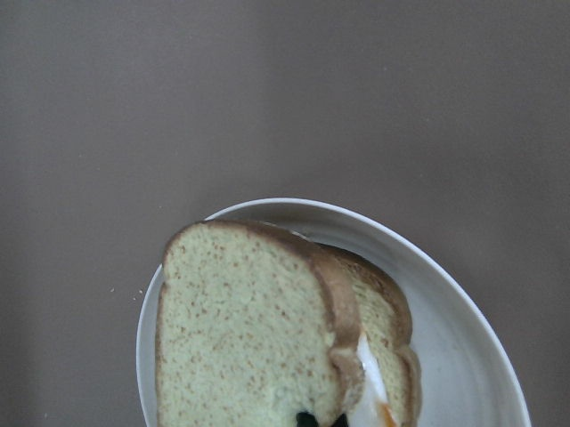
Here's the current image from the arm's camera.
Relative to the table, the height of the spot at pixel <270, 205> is 2 centimeters.
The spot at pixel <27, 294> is 0 centimeters above the table.
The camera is 19 centimeters above the table.
